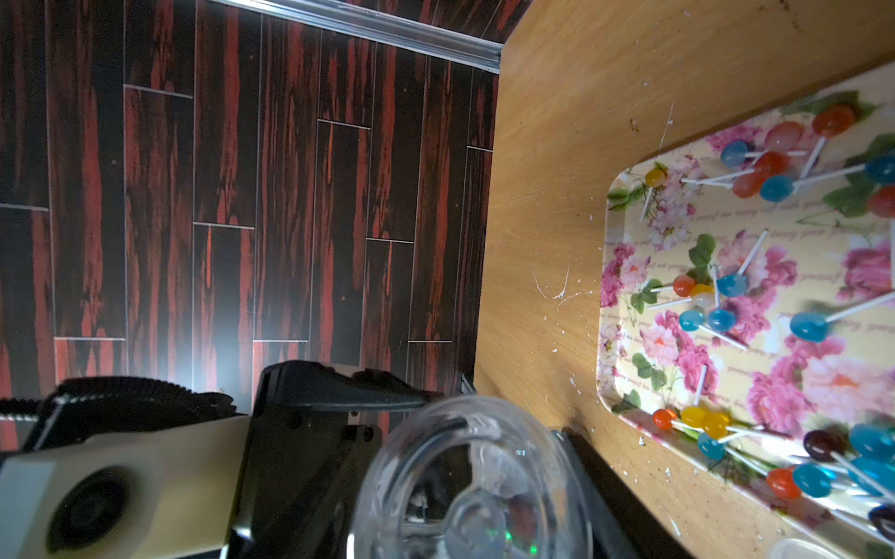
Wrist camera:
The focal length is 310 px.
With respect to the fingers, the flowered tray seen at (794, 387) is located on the right.
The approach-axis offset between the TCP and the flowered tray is 70 mm.
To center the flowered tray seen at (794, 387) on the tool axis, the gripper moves 190 mm to the right and 42 mm down.
